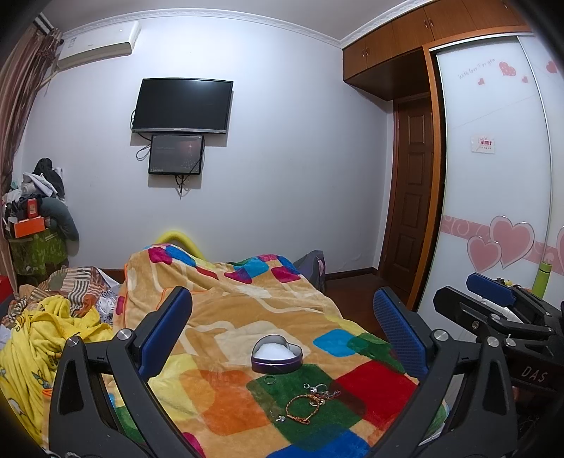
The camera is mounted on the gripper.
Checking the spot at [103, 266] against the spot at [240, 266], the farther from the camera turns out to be the spot at [103, 266].
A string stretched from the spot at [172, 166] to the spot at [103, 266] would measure 3.4 feet.
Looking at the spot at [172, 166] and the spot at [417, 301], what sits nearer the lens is the spot at [417, 301].
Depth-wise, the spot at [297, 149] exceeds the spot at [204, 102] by 1.4 feet.
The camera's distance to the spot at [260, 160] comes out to 5.4 feet.
